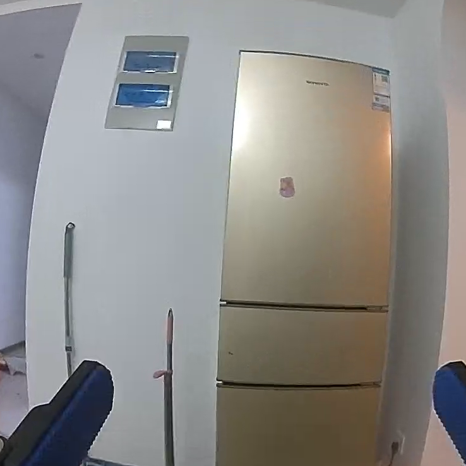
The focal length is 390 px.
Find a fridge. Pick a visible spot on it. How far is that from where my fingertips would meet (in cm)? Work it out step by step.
Where the fingertips would meet: pixel (273, 352), depth ≈ 13.1 cm
Fridge: pixel (304, 314), depth ≈ 114.9 cm
Ahead = object depth - fingertip depth = 114.9 - 13.1 = 101.8 cm
Right of the fingertips ≈ 9.1 cm
Down from the fingertips ≈ 15.4 cm
Total distance = sqrt(ahead^2 + right^2 + down^2) = sqrt(101.8^2 + 9.1^2 + 15.4^2) = 103.4 cm
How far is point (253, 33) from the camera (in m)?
1.706
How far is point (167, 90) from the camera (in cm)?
164.0
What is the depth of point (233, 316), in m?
1.129
